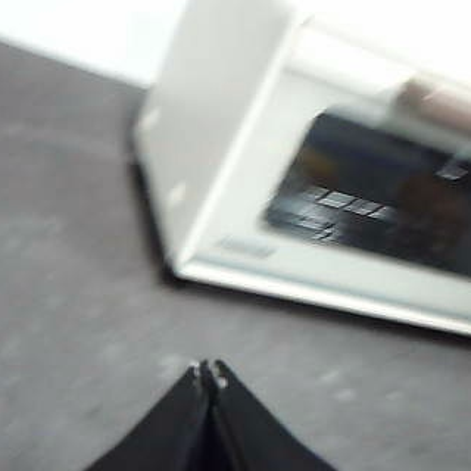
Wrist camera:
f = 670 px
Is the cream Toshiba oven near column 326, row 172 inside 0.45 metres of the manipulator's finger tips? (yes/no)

Yes

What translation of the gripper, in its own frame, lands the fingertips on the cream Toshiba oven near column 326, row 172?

Right 0.072 metres, then down 0.030 metres, then forward 0.301 metres

